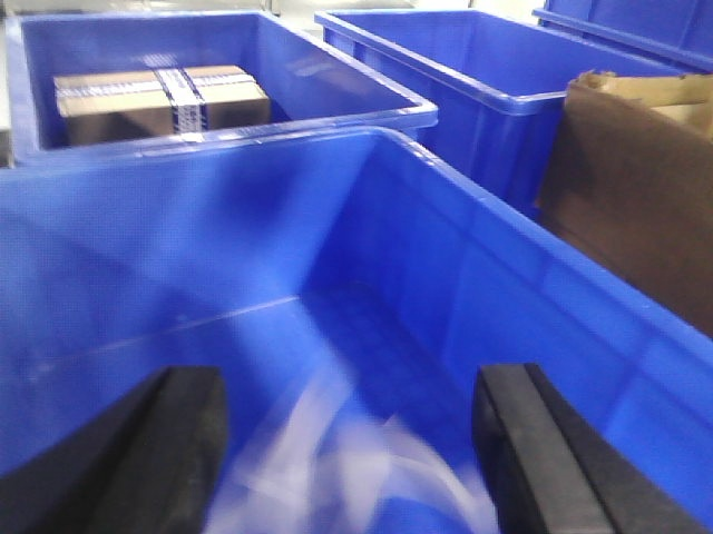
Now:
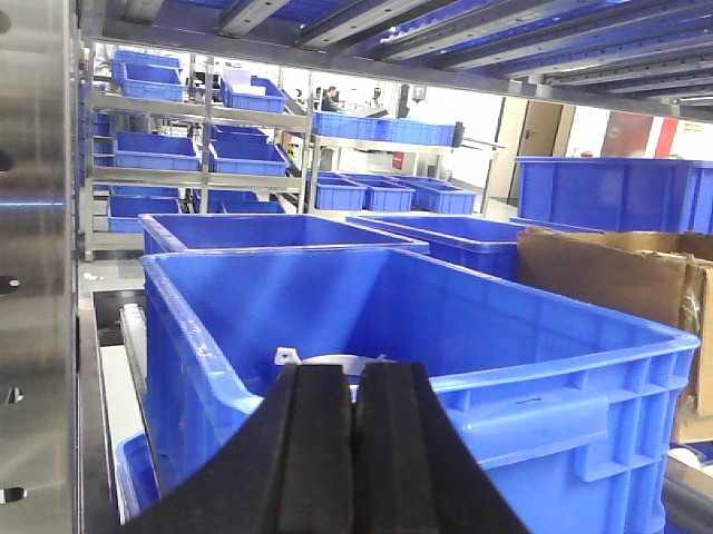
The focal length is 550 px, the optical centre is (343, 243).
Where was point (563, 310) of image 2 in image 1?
[701, 368]
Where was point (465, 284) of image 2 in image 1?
[505, 240]
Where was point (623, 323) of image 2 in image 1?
out of view
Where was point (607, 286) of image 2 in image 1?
[705, 205]
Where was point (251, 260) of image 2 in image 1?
[152, 170]
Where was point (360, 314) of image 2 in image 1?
[332, 225]
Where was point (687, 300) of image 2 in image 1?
out of view
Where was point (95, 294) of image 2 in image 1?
out of view
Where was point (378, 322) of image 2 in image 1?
[358, 235]
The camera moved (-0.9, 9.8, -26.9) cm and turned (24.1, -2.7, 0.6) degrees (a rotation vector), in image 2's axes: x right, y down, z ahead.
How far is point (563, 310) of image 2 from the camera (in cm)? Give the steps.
Match in image 1: (701, 368)
Lens distortion: small
Corrected for the turn = (701, 368) rotated by (-24.1, 2.7, -0.6) degrees = (829, 662)
Disparity in y = 662 - 310 = 352 px
Pixels from centre = 662 - 243 = 419 px
Depth = (focal length * move down - pixels from centre * move ahead) / disparity = (550 * 9.8 - 419 * (-26.9)) / 352 = (5390 - (-11271.1)) / 352 = 16661.1 / 352 = 47.3 cm
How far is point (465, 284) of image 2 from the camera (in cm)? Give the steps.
Match in image 1: (505, 240)
Lens distortion: small
Corrected for the turn = (505, 240) rotated by (-24.1, 2.7, -0.6) degrees = (552, 485)
Disparity in y = 485 - 284 = 201 px
Pixels from centre = 485 - 243 = 242 px
Depth = (focal length * move down - pixels from centre * move ahead) / disparity = (550 * 9.8 - 242 * (-26.9)) / 201 = (5390 - (-6509.8)) / 201 = 11899.8 / 201 = 59.2 cm
